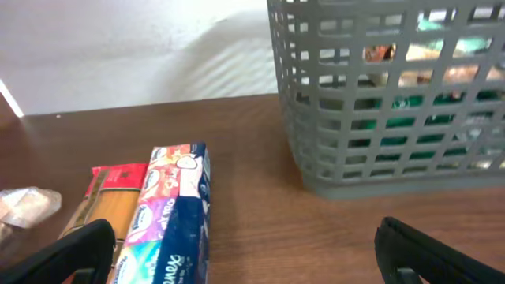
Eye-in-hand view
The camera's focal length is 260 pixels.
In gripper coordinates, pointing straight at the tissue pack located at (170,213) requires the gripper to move down.
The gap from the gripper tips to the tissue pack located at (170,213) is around 181 mm.
